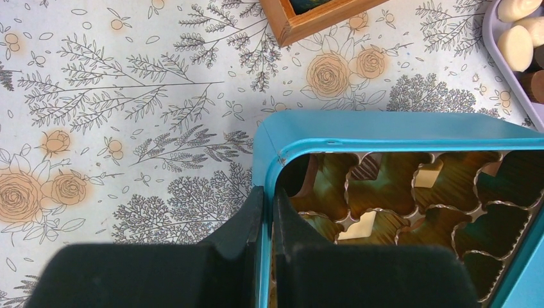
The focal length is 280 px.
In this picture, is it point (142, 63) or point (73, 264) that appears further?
point (142, 63)

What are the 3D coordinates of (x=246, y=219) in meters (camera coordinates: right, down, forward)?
(-0.009, 0.022, 0.096)

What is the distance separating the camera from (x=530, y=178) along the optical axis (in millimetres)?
152

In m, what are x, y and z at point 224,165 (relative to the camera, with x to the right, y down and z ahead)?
(-0.042, 0.008, 0.238)

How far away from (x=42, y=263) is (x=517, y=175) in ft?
1.14

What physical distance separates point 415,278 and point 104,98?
0.25 metres

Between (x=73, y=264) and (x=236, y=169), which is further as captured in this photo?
(x=236, y=169)

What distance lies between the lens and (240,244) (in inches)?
2.88

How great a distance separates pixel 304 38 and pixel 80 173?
219 millimetres

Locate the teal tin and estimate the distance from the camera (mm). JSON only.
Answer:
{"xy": [385, 131], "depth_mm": 137}

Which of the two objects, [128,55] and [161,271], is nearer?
[161,271]

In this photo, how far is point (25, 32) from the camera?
0.21m

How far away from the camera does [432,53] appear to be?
0.25 metres

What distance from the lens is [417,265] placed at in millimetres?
32

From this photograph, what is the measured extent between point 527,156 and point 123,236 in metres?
0.29

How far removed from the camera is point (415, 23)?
9.73 inches

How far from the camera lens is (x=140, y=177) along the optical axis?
0.23 metres

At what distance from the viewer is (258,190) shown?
0.436ft
